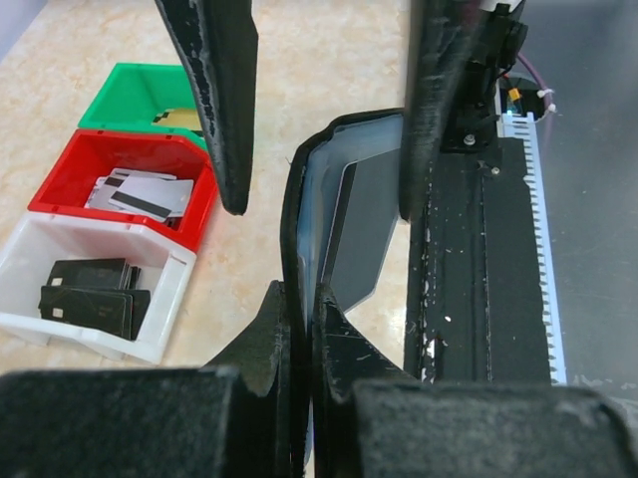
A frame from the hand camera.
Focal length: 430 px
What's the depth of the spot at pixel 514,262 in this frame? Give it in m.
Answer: 0.458
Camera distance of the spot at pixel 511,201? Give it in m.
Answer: 0.496
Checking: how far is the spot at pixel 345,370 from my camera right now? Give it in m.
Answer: 0.077
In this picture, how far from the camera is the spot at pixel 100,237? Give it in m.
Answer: 0.442
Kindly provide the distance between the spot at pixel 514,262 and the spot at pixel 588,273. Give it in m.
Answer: 0.073
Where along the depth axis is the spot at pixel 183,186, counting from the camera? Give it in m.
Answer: 0.513
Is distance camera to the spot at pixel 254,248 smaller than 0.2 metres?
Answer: No.
